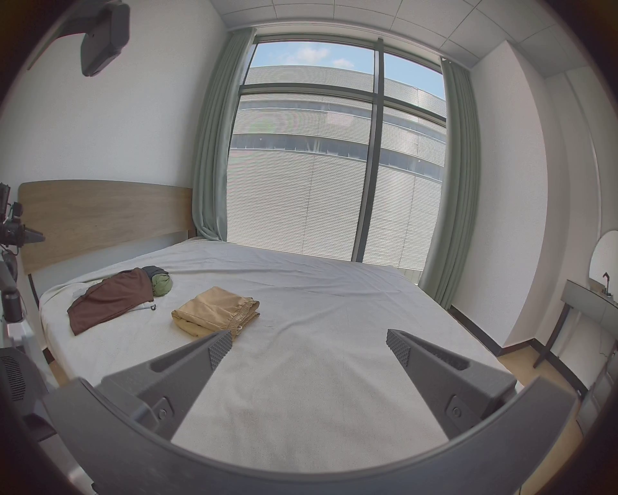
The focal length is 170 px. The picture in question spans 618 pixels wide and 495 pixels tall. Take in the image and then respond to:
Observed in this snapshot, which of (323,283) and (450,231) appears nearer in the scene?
(323,283)

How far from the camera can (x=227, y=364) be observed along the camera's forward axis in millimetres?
347

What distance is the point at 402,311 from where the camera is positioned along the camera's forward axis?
0.708 m

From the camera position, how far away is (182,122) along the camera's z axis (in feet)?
3.371

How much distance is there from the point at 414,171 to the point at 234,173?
1713 millimetres

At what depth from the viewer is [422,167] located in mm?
1308

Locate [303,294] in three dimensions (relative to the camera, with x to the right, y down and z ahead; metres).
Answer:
(-0.027, 0.220, 0.775)

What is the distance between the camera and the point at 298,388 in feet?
1.036

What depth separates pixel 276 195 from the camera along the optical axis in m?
1.492

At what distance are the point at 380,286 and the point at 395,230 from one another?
73.2cm

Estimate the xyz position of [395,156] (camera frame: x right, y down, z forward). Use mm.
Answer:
(803, -850, 1317)

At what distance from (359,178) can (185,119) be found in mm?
1722

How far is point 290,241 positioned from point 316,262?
394mm

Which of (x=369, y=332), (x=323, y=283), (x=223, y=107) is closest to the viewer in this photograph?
(x=369, y=332)

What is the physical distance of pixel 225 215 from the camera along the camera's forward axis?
4.919 feet

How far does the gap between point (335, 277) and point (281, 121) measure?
146.3cm

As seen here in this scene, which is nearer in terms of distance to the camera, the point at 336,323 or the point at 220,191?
the point at 336,323

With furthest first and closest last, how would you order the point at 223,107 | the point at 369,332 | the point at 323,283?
the point at 223,107, the point at 323,283, the point at 369,332

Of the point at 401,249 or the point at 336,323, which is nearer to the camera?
the point at 336,323

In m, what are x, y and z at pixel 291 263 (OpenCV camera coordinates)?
(-0.126, 0.109, 1.209)

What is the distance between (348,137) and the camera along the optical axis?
4.441ft

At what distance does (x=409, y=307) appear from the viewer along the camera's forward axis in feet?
2.445

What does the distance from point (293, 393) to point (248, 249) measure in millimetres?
1252
